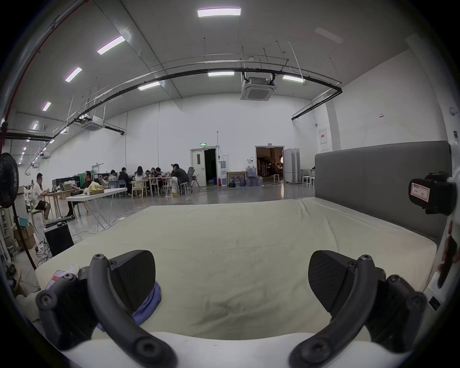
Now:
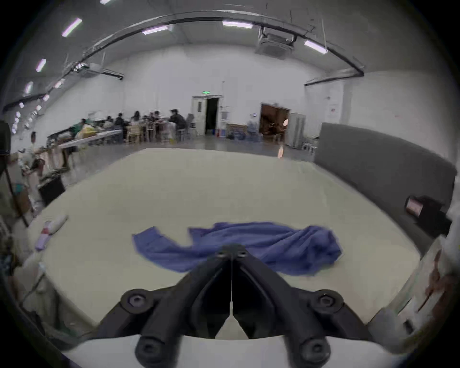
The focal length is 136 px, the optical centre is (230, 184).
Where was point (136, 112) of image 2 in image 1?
[139, 167]
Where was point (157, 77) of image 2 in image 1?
[155, 133]
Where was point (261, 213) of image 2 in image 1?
[269, 265]
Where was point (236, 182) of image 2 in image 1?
[241, 236]
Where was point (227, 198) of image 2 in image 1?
[234, 254]
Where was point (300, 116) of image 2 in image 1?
[294, 150]
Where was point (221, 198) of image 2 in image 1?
[228, 255]
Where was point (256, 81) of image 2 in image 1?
[247, 126]
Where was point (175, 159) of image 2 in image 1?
[180, 218]
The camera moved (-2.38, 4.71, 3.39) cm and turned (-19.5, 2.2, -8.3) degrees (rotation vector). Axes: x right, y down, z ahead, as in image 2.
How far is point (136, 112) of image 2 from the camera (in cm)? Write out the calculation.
In image 1: (139, 167)
Lens distortion: too large to triangulate
Depth ~ 473.4 cm
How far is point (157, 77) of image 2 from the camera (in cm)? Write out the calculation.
In image 1: (155, 133)
Lens distortion: too large to triangulate
Depth ~ 455.0 cm
